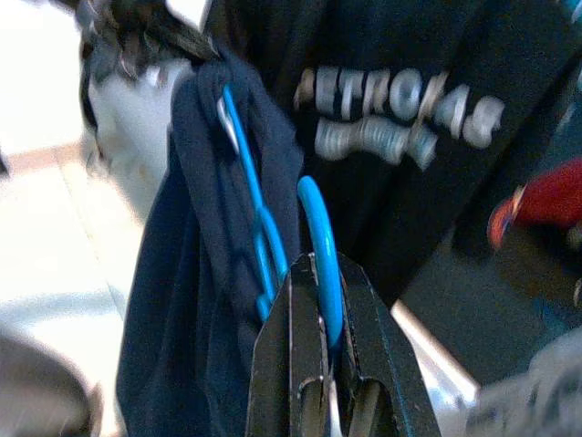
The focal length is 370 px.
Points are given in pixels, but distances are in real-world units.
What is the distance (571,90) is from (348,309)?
379 mm

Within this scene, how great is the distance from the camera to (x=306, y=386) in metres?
0.06

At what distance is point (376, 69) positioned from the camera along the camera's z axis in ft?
1.20

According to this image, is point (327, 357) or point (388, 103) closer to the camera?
point (327, 357)

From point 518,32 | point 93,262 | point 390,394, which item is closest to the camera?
point 390,394

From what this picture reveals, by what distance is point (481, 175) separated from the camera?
0.39 metres

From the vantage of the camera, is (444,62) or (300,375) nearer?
(300,375)

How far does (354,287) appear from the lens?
84mm

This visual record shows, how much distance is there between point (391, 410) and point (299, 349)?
18 mm

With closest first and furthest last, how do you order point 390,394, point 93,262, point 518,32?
point 390,394, point 518,32, point 93,262

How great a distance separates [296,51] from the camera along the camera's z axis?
0.36 m

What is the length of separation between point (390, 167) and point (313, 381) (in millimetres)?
396

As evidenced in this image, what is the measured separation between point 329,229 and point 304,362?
30 millimetres

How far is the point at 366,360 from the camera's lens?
0.221 feet

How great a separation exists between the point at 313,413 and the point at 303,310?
1.9cm

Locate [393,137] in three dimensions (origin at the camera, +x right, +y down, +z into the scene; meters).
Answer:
(0.115, -0.092, 0.410)

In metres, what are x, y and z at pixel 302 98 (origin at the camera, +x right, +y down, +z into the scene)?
(0.012, -0.132, 0.403)

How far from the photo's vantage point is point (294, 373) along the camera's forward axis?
0.07 metres

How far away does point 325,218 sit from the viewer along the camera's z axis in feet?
0.28

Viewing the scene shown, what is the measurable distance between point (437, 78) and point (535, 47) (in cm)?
8.1

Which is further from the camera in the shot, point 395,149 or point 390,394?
point 395,149

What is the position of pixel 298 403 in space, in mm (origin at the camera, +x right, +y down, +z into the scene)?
(1, 31, 62)

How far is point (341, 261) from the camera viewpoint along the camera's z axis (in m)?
0.09
